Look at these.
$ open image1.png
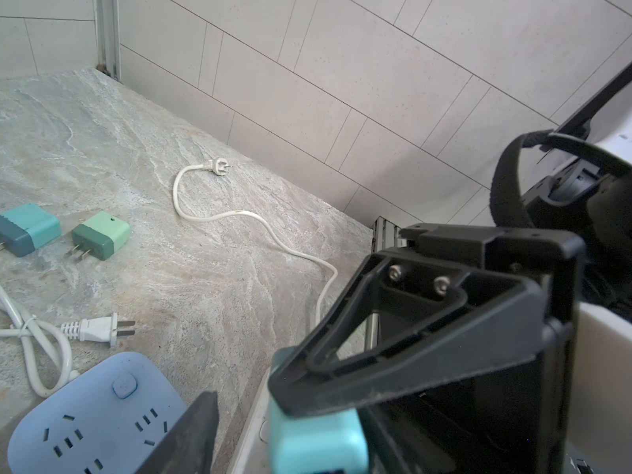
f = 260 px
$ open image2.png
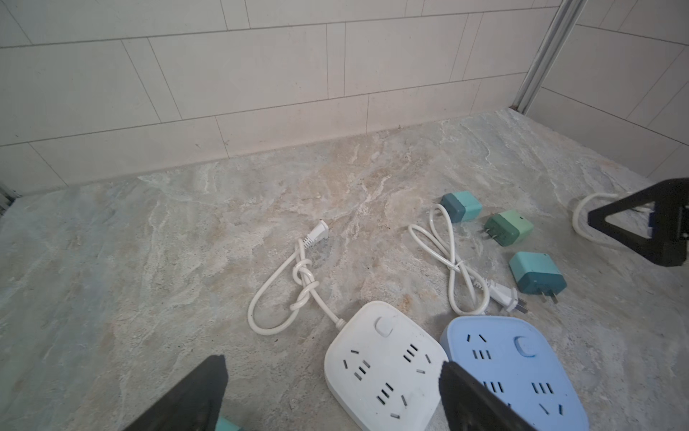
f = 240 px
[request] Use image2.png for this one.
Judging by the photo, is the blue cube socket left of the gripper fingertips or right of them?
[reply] right
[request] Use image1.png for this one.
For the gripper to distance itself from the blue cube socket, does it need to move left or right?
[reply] right
